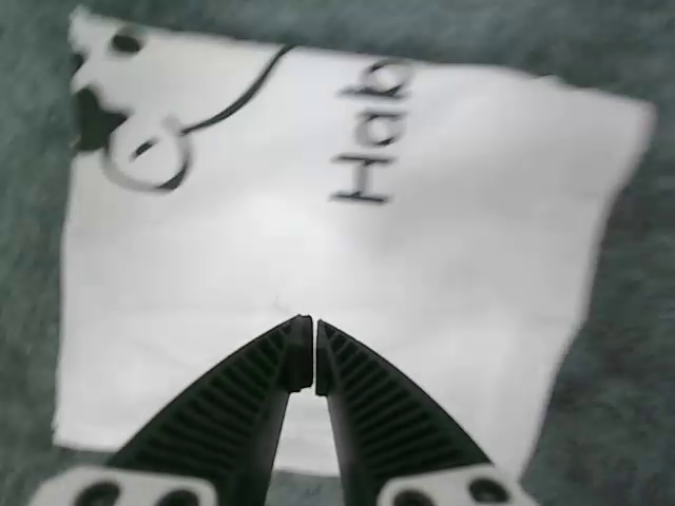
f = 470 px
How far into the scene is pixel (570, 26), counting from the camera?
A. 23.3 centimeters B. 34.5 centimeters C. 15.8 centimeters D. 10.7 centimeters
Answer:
C. 15.8 centimeters
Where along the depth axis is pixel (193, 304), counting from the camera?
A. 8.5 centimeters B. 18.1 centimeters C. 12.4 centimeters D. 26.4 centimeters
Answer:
B. 18.1 centimeters
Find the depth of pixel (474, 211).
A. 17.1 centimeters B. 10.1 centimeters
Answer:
A. 17.1 centimeters
